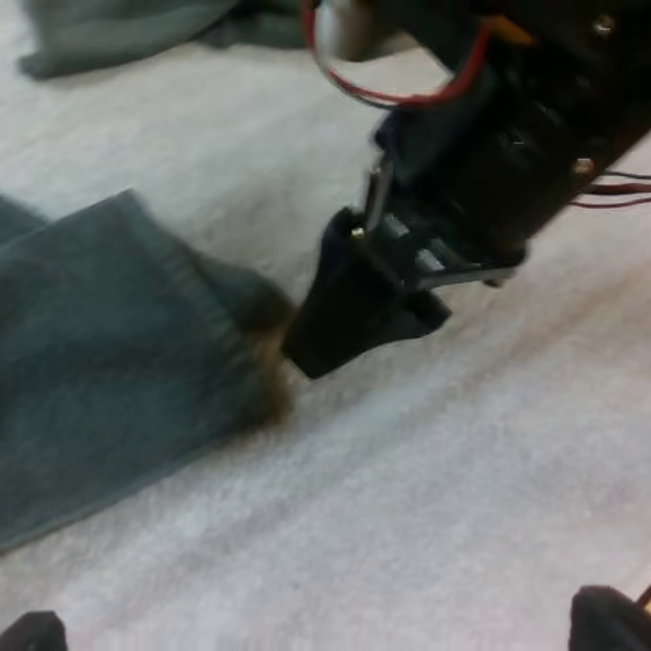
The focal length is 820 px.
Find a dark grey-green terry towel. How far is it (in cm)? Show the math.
Position in the image: (71, 48)
Edge pixels: (37, 39), (301, 39)
Span in pixels = 301 - 37 = 264 px
True span ≈ 16.7 cm
Depth = focal length · true span / span in pixels = 820 · 16.7 / 264 = 51.9 cm
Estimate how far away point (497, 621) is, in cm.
36.4
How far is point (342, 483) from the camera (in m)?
0.38
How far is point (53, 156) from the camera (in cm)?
45.0
